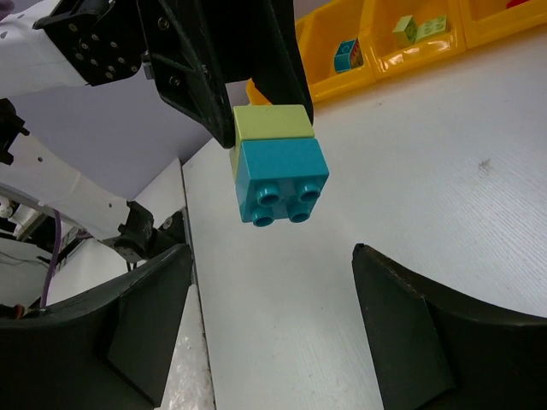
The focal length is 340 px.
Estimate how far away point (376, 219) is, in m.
0.422
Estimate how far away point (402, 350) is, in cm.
9.1
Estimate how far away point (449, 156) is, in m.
0.400
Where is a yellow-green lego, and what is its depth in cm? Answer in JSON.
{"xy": [257, 121], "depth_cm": 14.1}
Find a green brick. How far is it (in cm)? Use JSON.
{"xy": [405, 30], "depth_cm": 49.5}
